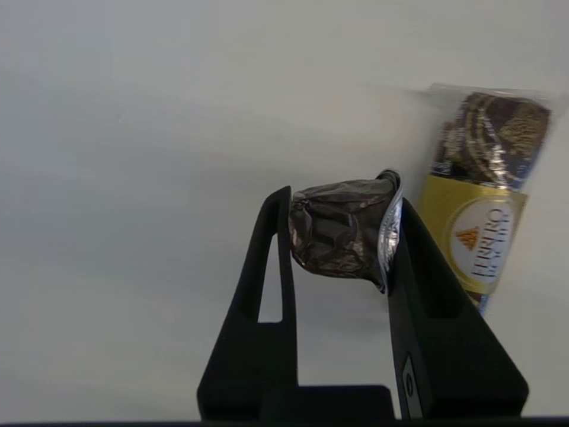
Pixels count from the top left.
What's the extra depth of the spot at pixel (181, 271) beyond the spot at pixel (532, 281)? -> 3.5 centimetres
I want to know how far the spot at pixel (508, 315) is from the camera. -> 18.0 centimetres
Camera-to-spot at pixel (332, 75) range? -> 18.5 centimetres
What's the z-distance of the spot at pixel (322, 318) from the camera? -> 19.9 centimetres
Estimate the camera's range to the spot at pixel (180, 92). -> 20.0 centimetres
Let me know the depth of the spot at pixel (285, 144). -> 19.3 centimetres
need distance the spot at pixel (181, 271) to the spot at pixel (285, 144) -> 8.9 centimetres
